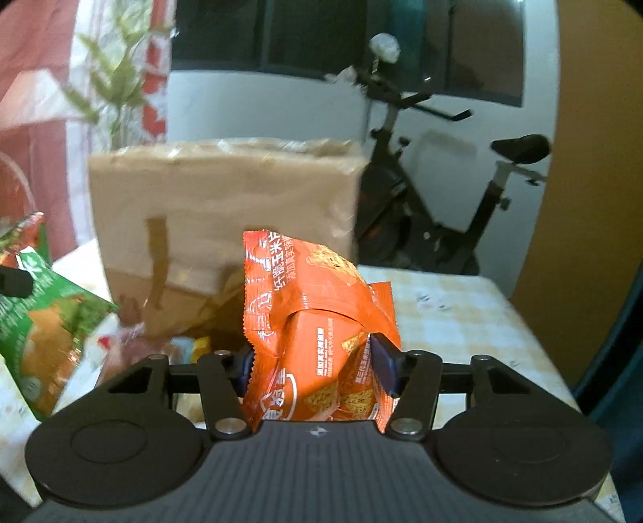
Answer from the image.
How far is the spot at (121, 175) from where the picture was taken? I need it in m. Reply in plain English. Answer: Along the camera's viewing axis, the spot at (121, 175) is 0.236 m out.
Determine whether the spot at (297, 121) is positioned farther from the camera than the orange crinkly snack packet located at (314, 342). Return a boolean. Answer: true
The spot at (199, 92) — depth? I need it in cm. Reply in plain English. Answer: Looking through the camera, the spot at (199, 92) is about 100.7 cm away.
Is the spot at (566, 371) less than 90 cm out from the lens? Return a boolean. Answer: true
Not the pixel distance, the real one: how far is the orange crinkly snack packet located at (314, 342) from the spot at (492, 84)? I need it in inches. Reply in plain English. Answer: The distance of the orange crinkly snack packet located at (314, 342) from the spot at (492, 84) is about 60.4 in.
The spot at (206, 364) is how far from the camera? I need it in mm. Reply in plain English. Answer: Along the camera's viewing axis, the spot at (206, 364) is 85 mm out.
